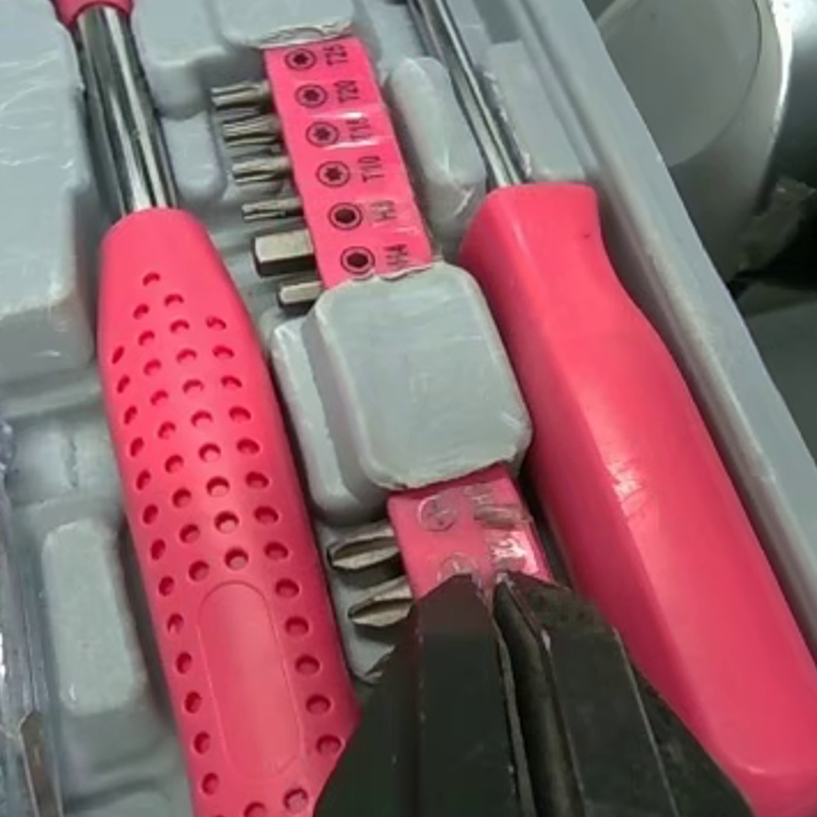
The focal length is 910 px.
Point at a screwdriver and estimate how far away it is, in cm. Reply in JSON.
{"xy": [647, 518], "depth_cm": 10.6}
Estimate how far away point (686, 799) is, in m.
0.064
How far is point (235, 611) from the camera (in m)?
0.101
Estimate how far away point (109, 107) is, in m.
0.135
